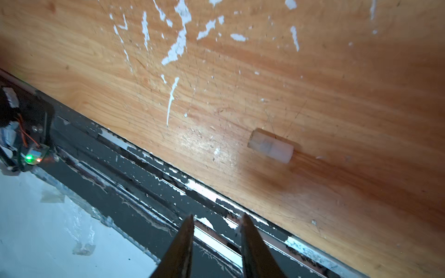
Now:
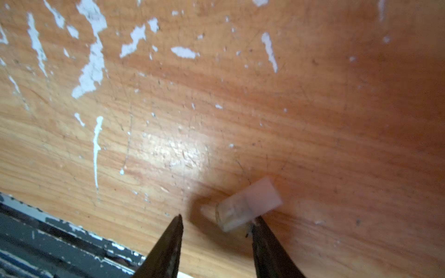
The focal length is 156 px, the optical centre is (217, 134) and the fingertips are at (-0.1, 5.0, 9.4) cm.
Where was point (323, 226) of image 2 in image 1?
[322, 161]
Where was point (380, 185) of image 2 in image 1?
[365, 132]
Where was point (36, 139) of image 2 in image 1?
[133, 91]
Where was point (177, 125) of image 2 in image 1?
[227, 85]
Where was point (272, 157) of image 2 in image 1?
[289, 109]
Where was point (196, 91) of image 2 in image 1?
[243, 62]
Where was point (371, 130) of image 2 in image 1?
[361, 92]
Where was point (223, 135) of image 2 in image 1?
[257, 92]
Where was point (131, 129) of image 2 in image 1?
[196, 86]
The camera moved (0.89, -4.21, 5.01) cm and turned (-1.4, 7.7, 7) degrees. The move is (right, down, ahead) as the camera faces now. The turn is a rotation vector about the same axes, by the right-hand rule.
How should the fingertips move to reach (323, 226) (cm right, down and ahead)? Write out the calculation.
Same point in image 1: (322, 161)
Lens distortion: small
Without the rotation = (322, 161) rotated by (1.4, -7.7, -7) degrees = (296, 144)
Shift in y = 144 - 226 = -82 px
Pixels from centre = 144 - 134 = 10 px
Depth = (focal length * move down - pixels from centre * move ahead) / shift = (156 * (-4.21) - 10 * 5.01) / (-82) = (-656.76 - 50.1) / (-82) = -706.86 / (-82) = 8.6 cm
Right of the camera: about 5.9 cm
Down from the camera: about 4.8 cm
Offset = (right, down, depth) - fingertips = (5.9, 4.8, 8.6) - (-0.1, 5.0, 9.4) = (6.0, -0.2, -0.8) cm
Would closing now pinch that exact spot? no
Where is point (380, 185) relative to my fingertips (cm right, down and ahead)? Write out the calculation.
Same point in image 1: (365, 132)
Lens distortion: small
Without the rotation = (365, 132) rotated by (1.4, -7.7, -7) degrees = (328, 114)
Shift in y = 114 - 185 = -71 px
Pixels from centre = 114 - 134 = -20 px
Depth = (focal length * move down - pixels from centre * move ahead) / shift = (156 * (-4.21) - (-20) * 5.01) / (-71) = (-656.76 - (-100.2)) / (-71) = -556.56 / (-71) = 7.8 cm
Right of the camera: about 8.1 cm
Down from the camera: about 2.4 cm
Offset = (right, down, depth) - fingertips = (8.1, 2.4, 7.8) - (-0.1, 5.0, 9.4) = (8.2, -2.6, -1.6) cm
Would closing now pinch that exact spot? no
